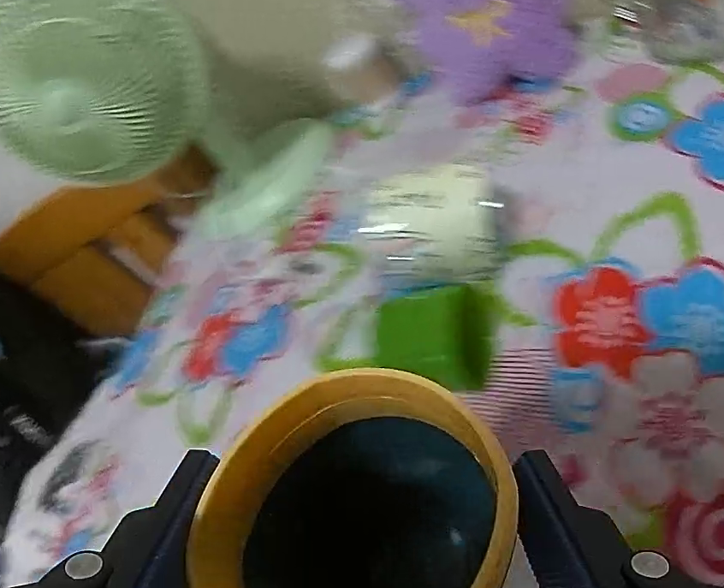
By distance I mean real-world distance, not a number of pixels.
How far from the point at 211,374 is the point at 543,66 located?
36.2cm

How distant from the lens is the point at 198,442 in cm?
35.0

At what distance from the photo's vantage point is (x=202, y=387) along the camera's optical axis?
38.8 centimetres

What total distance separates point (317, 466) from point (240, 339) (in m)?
0.292

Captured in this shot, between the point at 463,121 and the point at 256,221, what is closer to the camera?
the point at 463,121

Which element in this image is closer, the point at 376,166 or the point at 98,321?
the point at 376,166

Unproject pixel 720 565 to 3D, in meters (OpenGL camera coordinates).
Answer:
(0.134, -0.098, -0.143)

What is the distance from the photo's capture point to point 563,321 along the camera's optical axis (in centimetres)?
25.2

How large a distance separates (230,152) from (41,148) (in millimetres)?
192

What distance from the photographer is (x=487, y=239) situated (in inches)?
10.53

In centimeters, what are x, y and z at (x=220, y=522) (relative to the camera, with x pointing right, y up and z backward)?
(-2.8, -4.5, -9.5)

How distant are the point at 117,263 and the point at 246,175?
1.416 ft

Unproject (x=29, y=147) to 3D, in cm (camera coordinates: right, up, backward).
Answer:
(-30.1, 13.7, -39.7)

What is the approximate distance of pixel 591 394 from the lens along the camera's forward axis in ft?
0.722

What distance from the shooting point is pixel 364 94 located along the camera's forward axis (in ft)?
1.668

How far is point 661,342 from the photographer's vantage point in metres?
0.215

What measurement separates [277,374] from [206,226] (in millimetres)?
262

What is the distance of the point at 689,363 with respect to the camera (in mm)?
200

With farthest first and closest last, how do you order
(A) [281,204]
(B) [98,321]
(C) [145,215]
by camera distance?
(B) [98,321], (C) [145,215], (A) [281,204]

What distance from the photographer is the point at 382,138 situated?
0.476 meters

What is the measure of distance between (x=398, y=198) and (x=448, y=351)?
94 mm

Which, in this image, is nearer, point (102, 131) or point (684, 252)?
point (684, 252)

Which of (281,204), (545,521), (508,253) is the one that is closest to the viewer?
(545,521)
